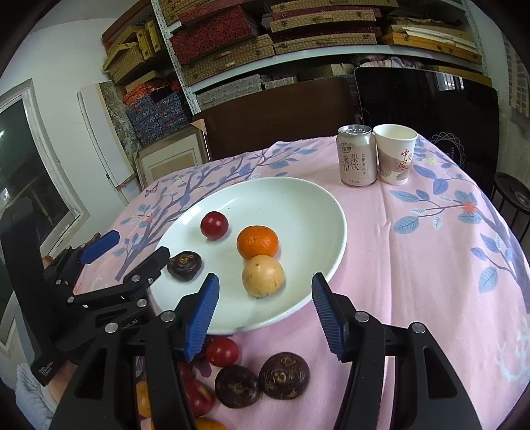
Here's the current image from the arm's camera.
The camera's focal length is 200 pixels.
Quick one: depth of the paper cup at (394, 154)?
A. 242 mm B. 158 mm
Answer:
A
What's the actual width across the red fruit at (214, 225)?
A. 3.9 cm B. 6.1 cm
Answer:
A
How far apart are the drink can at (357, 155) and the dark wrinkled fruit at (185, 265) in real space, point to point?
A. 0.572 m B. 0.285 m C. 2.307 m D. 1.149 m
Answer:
B
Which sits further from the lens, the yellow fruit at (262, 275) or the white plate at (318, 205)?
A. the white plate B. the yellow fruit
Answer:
A
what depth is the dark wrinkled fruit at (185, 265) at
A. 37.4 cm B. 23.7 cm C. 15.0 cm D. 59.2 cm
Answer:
B
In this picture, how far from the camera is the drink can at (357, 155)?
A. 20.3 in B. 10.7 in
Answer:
B
